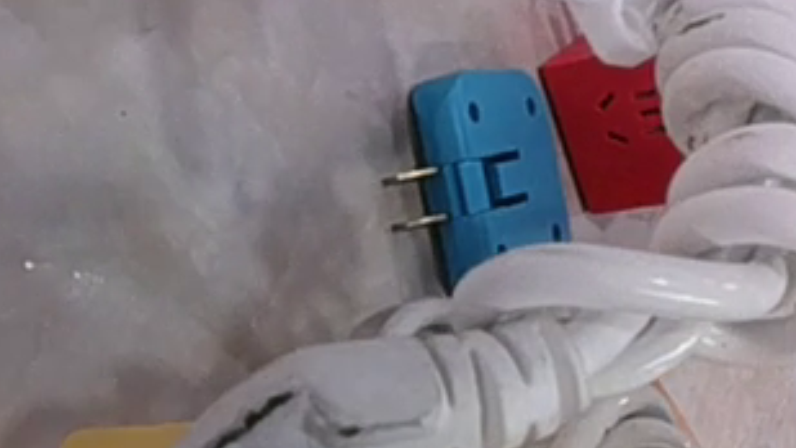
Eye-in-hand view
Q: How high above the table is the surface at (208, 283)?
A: 0.0 in
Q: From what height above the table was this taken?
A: 5.7 in
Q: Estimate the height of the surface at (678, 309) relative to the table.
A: 4.3 in
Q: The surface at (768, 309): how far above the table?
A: 4.6 in
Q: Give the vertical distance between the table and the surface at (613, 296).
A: 4.1 in
